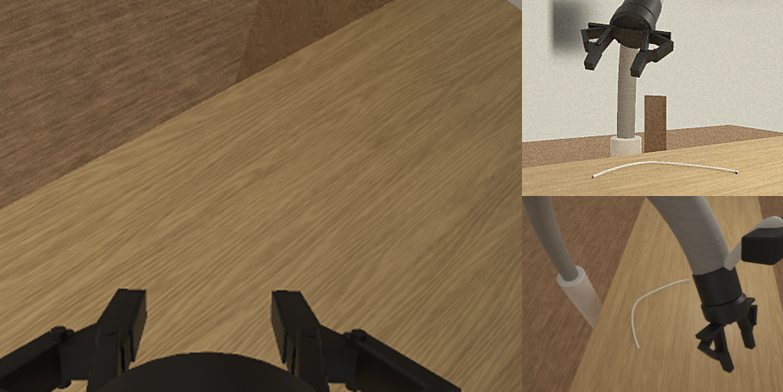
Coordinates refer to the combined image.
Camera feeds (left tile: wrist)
Operator: Which is farther away in this picture, the surface at <313, 275> or the surface at <73, 123>?
A. the surface at <313, 275> B. the surface at <73, 123>
Robot: B
Operator: For this image, determine the depth of the surface at <285, 119>.
A. 0.81 m B. 0.48 m C. 2.31 m D. 1.37 m
Robot: B
Operator: Give me the depth of the surface at <219, 44>.
A. 2.67 m B. 1.51 m
Robot: B
Operator: Depth reading at the surface at <111, 93>?
A. 0.75 m B. 1.29 m
Robot: B
Operator: Say the depth of the surface at <298, 125>.
A. 0.48 m B. 1.46 m C. 2.54 m D. 0.84 m
Robot: A
